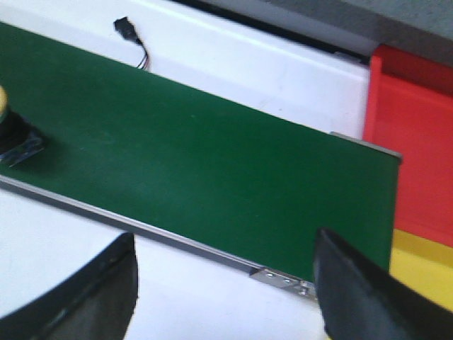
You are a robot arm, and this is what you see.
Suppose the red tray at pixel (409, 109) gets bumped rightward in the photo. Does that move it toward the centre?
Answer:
no
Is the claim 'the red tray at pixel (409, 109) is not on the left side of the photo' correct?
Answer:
yes
